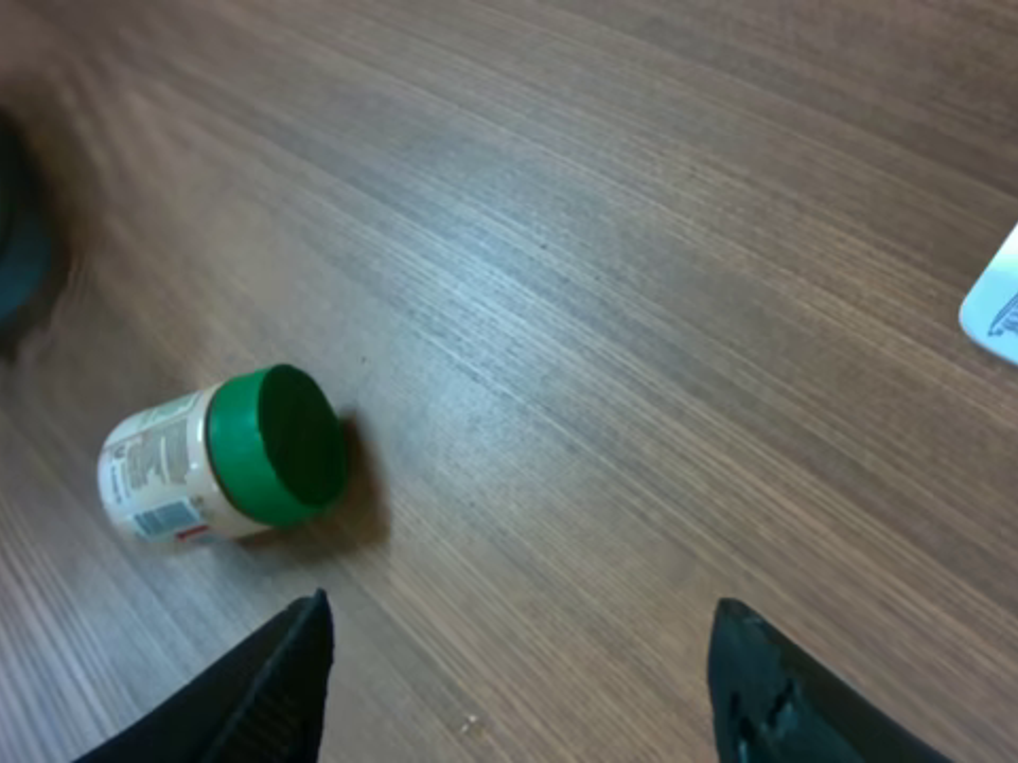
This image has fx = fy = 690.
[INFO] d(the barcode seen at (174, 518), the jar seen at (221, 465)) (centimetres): 3
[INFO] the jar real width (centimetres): 6
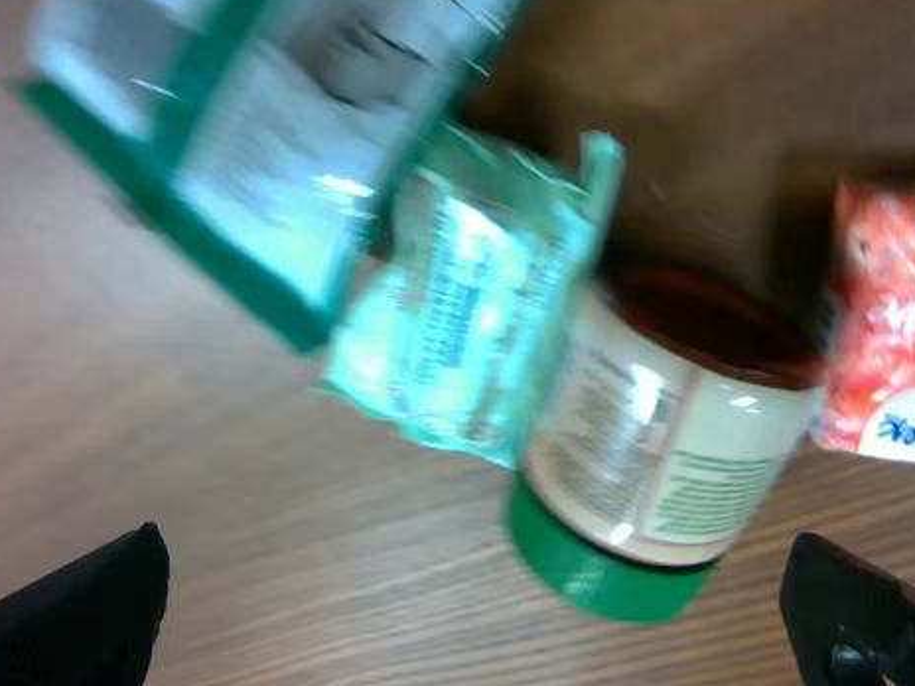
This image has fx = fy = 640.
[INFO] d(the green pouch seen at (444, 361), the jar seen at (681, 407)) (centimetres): 7
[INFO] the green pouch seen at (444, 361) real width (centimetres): 5
